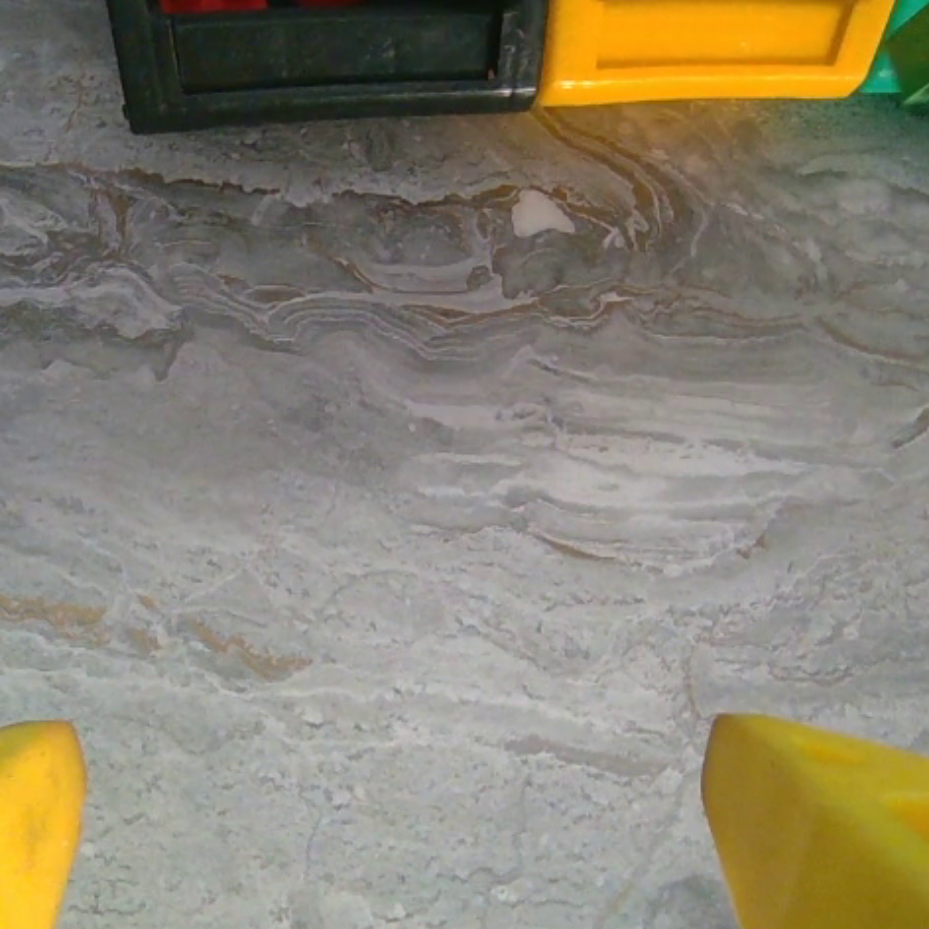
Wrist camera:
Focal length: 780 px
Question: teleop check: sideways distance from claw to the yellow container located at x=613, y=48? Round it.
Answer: 7 cm to the right.

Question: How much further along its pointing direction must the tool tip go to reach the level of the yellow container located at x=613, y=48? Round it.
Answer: About 19 cm.

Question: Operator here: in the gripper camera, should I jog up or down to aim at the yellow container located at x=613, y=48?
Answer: Up.

